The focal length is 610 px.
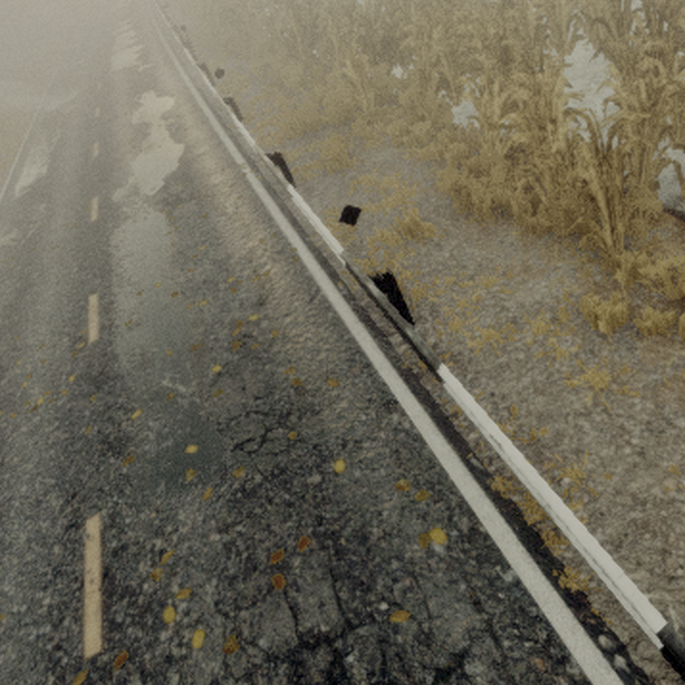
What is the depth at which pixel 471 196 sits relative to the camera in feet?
29.3

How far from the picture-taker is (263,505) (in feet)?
20.7

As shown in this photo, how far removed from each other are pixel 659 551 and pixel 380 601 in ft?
6.92

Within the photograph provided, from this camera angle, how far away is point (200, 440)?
7236 mm

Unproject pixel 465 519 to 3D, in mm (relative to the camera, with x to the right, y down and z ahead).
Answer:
(994, 1421, 5613)

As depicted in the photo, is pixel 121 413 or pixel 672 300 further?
pixel 121 413

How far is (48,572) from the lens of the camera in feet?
21.8

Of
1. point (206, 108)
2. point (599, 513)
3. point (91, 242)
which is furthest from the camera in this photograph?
point (206, 108)

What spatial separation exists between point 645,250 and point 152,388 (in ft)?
20.3

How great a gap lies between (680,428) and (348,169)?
7.41 meters

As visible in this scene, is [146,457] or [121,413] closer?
[146,457]

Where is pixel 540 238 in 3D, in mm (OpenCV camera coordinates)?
(2490, -1383, 8022)

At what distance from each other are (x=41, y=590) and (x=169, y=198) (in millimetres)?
8569

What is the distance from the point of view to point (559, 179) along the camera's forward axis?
7626 millimetres

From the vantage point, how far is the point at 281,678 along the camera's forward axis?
514 centimetres

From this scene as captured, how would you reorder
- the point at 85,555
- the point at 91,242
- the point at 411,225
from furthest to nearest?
the point at 91,242 > the point at 411,225 > the point at 85,555

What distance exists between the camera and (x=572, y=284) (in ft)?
23.9

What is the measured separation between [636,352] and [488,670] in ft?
10.7

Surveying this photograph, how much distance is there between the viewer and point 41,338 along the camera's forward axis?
1039 centimetres

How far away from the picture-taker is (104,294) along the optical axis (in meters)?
10.7

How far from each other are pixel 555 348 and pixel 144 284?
22.4 ft
